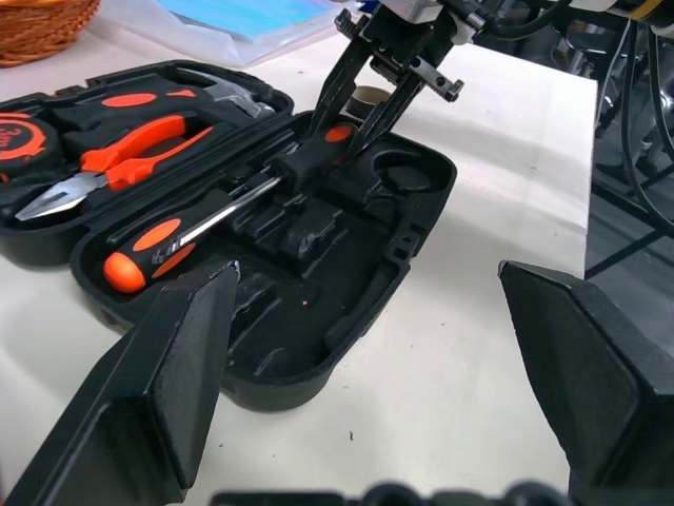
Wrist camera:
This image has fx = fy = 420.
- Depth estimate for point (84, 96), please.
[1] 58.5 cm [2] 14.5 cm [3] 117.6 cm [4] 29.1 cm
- 4
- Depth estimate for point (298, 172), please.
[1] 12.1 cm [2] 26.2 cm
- 2
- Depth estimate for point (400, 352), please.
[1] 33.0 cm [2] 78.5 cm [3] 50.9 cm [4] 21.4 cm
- 4
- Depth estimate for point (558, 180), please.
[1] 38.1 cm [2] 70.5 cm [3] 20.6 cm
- 1
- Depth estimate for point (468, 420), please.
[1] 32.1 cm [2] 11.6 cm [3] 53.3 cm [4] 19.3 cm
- 4
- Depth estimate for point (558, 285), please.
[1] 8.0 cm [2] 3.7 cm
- 1
